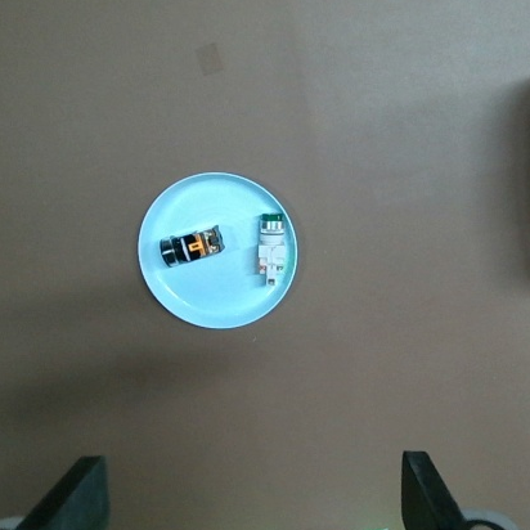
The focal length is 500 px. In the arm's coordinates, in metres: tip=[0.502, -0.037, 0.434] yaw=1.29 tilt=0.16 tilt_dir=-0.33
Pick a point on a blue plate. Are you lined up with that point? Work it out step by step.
Blue plate: at (218, 290)
Spot straight below the gripper: (282, 242)
Error right in the image ~ -0.081 m
Error up in the image ~ -0.062 m
Image right, in the arm's axes = (cos(yaw), sin(yaw)) = (cos(1.29), sin(1.29)) = (0.277, 0.961)
Image up, in the arm's axes = (-sin(yaw), cos(yaw)) = (-0.961, 0.277)
Move = error right * image right + error up * image up = -0.081 * (0.277, 0.961) + (-0.062) * (-0.961, 0.277) = (0.037, -0.095) m
Target = tip + move = (0.502, -0.037) + (0.037, -0.095) = (0.539, -0.132) m
Distance to move = sqrt(0.037**2 + (-0.095)**2) = 0.102 m
Lined up (within 0.02 m)? 0.102 >= 0.02, so no
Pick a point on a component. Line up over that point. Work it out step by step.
Component: at (178, 250)
Spot straight below the gripper: (282, 242)
Error right in the image ~ -0.119 m
Error up in the image ~ -0.006 m
Image right, in the arm's axes = (cos(yaw), sin(yaw)) = (cos(1.29), sin(1.29)) = (0.277, 0.961)
Image up, in the arm's axes = (-sin(yaw), cos(yaw)) = (-0.961, 0.277)
Move = error right * image right + error up * image up = -0.119 * (0.277, 0.961) + (-0.006) * (-0.961, 0.277) = (-0.027, -0.116) m
Target = tip + move = (0.502, -0.037) + (-0.027, -0.116) = (0.475, -0.153) m
Distance to move = sqrt((-0.027)**2 + (-0.116)**2) = 0.119 m
Lined up to begin with (within 0.02 m)? 0.119 >= 0.02, so no
